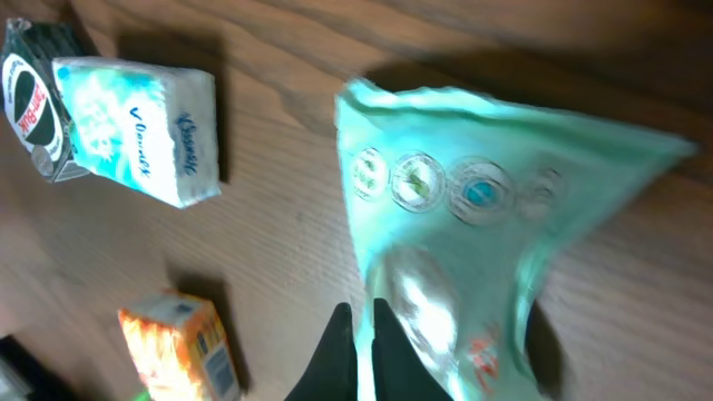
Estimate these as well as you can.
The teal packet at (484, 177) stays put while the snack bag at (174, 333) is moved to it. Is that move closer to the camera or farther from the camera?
Closer.
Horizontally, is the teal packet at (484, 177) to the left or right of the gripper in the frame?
Right.
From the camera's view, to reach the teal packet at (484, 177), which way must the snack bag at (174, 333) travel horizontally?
Right.
